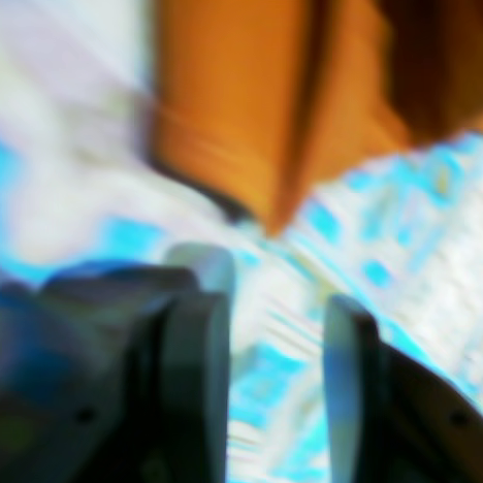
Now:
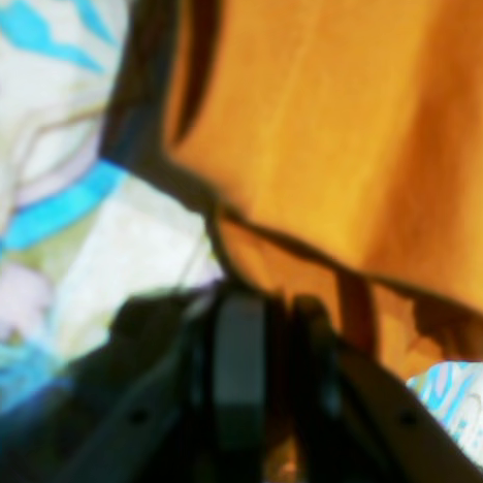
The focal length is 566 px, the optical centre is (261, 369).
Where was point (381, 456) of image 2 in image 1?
on the gripper
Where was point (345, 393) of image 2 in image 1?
on the gripper
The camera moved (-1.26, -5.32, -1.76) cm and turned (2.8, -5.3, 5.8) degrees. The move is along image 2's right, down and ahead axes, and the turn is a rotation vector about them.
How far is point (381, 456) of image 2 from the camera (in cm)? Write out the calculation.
In image 1: it moves with the camera, so can't triangulate
Depth ≈ 7.7 cm
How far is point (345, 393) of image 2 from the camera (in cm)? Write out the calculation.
In image 1: it moves with the camera, so can't triangulate
Depth ≈ 9.2 cm
